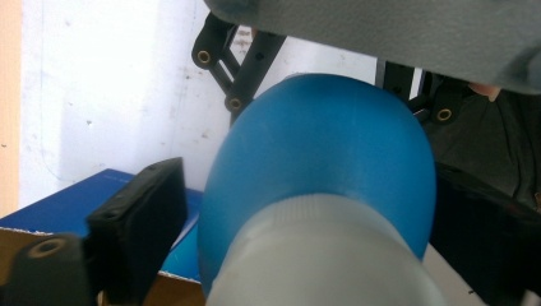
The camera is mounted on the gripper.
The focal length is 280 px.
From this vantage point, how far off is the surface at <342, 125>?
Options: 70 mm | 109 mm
70 mm
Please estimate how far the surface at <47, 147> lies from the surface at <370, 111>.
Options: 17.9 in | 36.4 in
17.9 in
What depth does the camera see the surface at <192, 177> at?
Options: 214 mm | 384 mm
384 mm
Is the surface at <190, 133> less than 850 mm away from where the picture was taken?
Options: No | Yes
Yes
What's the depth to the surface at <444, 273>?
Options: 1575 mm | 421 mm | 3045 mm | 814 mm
421 mm
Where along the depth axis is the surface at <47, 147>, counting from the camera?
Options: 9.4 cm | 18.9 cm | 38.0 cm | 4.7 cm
38.0 cm
